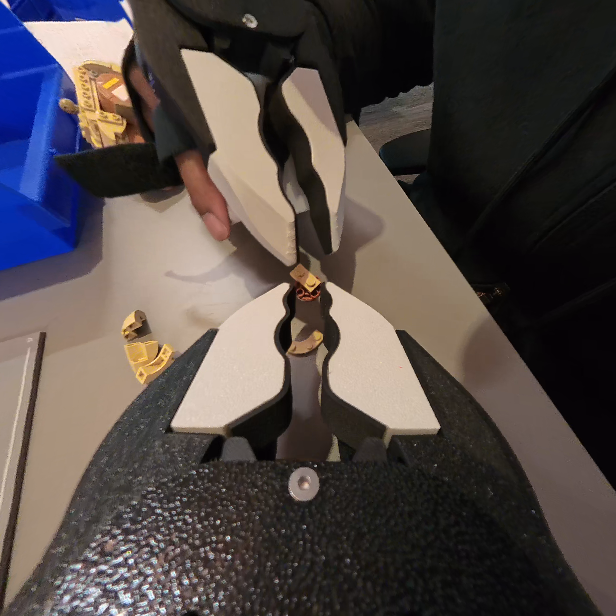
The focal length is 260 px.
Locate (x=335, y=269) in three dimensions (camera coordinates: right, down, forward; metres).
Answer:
(0.021, -0.030, 0.199)

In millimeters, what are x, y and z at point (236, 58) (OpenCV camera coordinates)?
(-34, -119, 123)

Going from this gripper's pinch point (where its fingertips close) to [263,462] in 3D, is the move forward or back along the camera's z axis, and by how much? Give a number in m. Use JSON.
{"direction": "back", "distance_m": 0.091}

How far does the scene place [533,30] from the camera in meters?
0.13

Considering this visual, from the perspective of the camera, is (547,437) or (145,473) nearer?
(145,473)

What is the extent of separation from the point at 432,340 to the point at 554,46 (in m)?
0.16

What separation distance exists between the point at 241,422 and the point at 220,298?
141mm

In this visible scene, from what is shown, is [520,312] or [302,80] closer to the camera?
[302,80]

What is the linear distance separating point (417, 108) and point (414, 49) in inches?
68.97

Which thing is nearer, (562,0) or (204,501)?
(204,501)

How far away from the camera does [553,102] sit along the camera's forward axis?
0.13 m

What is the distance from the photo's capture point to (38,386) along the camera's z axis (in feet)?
0.55

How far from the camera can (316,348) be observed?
6.79 inches

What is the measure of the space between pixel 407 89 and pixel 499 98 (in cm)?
18.1

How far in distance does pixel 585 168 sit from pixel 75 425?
0.31m

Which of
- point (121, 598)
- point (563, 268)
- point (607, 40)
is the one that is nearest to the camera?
point (121, 598)

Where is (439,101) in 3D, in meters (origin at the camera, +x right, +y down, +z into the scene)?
(0.104, -0.164, 0.206)

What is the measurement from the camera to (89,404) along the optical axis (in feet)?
0.53

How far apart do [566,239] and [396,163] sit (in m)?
0.33

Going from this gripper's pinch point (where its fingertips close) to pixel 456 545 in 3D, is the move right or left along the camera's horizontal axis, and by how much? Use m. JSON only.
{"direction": "right", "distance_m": 0.025}

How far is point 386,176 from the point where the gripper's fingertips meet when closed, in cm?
16.7

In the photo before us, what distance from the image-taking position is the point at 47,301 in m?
0.20

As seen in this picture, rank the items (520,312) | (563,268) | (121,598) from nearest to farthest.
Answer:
(121,598) → (563,268) → (520,312)

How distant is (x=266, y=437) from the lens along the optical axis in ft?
0.24

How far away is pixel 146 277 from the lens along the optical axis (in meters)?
0.20

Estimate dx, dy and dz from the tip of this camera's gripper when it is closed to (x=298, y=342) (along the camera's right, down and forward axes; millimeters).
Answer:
(-6, 34, 28)

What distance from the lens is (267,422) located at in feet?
0.23
